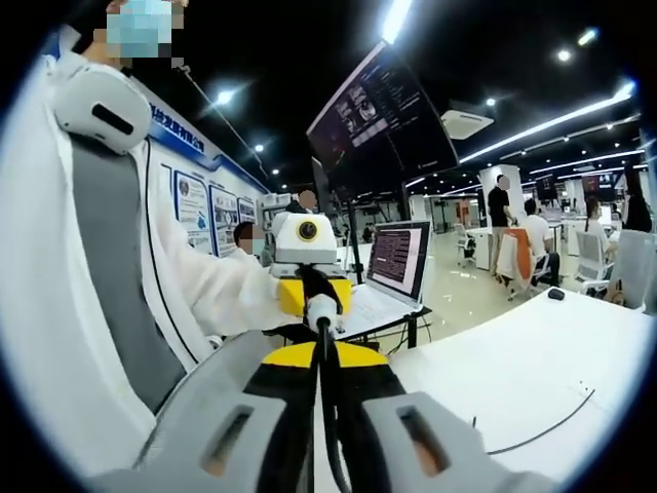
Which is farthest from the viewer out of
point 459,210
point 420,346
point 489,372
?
point 459,210

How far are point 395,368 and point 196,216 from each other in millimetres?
2298

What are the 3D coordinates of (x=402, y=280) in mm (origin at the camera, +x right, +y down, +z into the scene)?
(224, 103, 622)

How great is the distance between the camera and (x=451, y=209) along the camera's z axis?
5.01 metres

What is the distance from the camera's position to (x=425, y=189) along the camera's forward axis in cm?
520.4

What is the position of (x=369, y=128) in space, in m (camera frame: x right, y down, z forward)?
(0.112, -0.329, 0.533)

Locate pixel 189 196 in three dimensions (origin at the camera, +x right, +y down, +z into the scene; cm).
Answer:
(-147.3, -52.9, 189.8)

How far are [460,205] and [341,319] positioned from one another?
565.0 cm

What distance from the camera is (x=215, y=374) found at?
257 mm

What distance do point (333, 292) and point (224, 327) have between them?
252 millimetres

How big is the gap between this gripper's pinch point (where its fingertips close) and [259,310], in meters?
0.23

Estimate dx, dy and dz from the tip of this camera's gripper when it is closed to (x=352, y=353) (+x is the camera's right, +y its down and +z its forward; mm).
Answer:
(7, -11, -33)

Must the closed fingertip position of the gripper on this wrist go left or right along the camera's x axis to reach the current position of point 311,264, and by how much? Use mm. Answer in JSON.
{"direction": "left", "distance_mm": 26}

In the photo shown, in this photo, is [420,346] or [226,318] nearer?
[226,318]

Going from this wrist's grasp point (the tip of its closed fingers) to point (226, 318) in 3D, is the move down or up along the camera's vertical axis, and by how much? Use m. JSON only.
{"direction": "down", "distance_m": 0.061}

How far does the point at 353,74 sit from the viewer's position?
17.52 inches

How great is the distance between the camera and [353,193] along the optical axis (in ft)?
2.60

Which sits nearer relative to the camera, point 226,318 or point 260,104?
point 226,318

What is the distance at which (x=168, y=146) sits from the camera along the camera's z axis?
1.52m

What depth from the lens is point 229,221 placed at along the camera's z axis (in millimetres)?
2795

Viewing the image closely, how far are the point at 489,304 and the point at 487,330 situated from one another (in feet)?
7.21

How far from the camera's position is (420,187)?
5143mm

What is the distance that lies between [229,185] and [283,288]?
3.27m

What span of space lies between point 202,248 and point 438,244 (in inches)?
206.86

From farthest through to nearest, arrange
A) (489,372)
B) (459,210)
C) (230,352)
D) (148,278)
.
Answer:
(459,210) > (489,372) > (230,352) > (148,278)

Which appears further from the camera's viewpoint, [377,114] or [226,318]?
[377,114]

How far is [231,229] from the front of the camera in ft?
9.28
